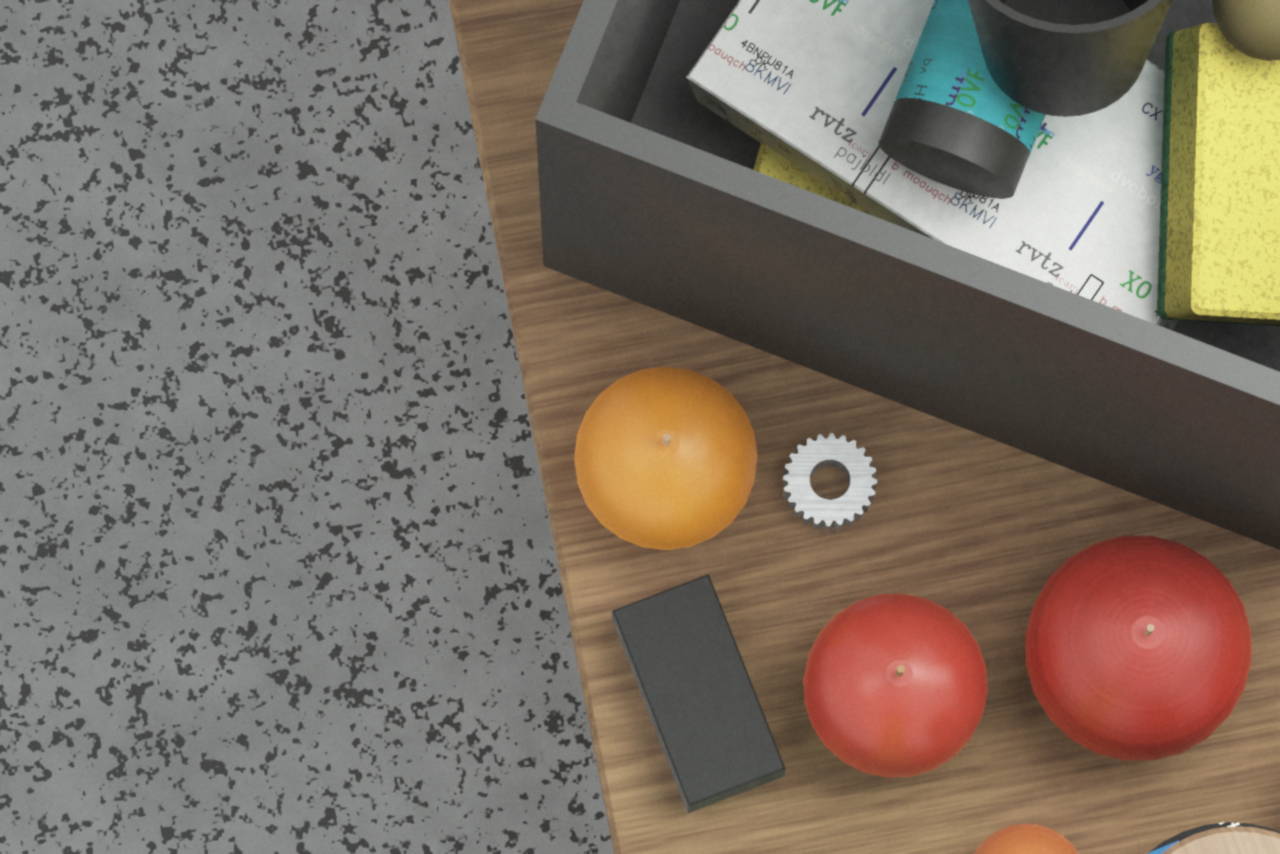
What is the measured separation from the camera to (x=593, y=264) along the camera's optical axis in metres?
2.008

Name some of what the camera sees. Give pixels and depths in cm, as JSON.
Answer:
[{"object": "box", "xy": [698, 693], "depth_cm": 199.2}]

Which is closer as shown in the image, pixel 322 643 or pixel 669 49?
pixel 669 49

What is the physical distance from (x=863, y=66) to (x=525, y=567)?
971 millimetres

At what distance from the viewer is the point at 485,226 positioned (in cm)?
295.7

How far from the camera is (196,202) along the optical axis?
295.8 cm

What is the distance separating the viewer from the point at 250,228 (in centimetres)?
295.6

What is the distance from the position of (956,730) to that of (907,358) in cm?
13.0

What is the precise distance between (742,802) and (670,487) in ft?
0.393

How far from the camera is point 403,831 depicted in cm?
289.8

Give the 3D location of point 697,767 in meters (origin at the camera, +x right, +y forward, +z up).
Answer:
(0.020, 1.988, -0.119)

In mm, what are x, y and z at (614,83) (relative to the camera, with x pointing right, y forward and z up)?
(-9, 1933, 116)

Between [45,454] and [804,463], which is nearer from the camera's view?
[804,463]

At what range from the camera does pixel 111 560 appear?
2.923m

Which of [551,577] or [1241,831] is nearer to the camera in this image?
[1241,831]

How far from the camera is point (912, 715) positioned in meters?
1.957

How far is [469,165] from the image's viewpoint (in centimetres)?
296.3

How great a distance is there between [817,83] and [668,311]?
10.7cm
